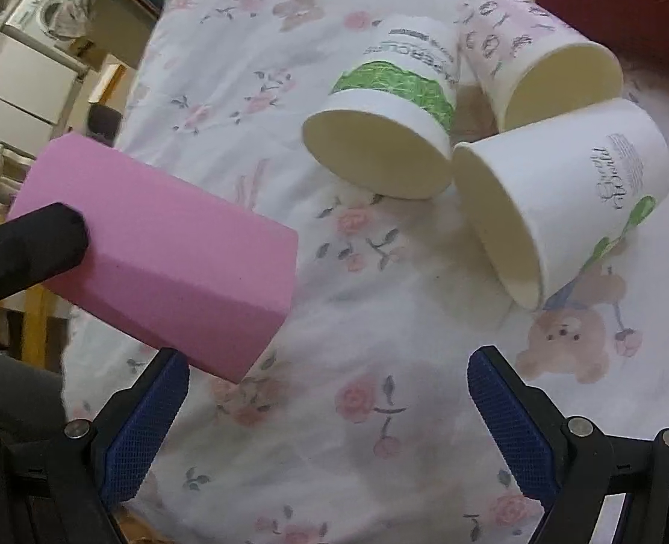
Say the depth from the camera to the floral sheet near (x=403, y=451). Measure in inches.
6.2
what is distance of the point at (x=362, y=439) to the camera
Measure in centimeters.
16.8
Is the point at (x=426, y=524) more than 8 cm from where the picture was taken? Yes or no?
Yes.
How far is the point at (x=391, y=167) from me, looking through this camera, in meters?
0.168
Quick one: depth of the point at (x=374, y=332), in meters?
0.182
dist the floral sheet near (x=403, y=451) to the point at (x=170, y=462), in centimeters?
15.0
